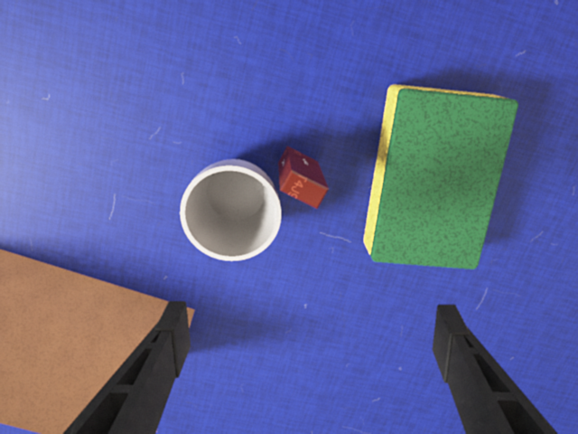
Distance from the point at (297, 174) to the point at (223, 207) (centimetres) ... 6.9cm
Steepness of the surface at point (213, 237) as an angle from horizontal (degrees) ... 82 deg
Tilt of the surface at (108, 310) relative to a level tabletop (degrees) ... 67 deg
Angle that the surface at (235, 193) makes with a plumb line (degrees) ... 90 deg
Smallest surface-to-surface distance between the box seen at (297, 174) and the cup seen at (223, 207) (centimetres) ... 0.4cm
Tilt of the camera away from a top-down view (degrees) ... 20 deg
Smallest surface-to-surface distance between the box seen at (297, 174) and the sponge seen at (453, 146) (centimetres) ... 3.2cm
